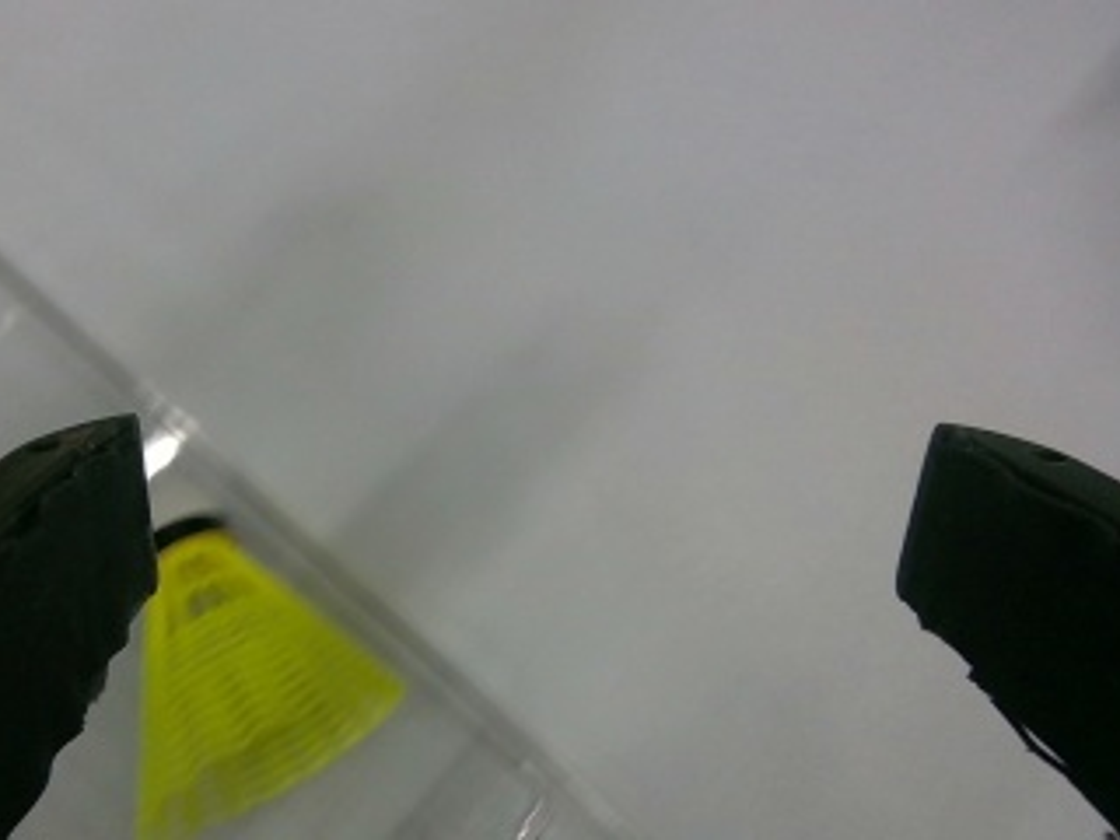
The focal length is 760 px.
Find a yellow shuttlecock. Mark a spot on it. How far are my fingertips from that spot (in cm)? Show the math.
Where the fingertips would meet: at (520, 470), depth ≈ 11.4 cm
Yellow shuttlecock: at (271, 691), depth ≈ 20.1 cm
Ahead = object depth - fingertip depth = 20.1 - 11.4 = 8.7 cm
Right of the fingertips ≈ -5.8 cm
Down from the fingertips ≈ 6.4 cm
Straight-line distance = √(ahead² + right² + down²) = √(8.7² + (-5.8)² + 6.4²) = 12.3 cm
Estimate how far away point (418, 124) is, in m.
0.25
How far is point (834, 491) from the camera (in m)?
0.24
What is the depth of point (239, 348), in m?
0.23
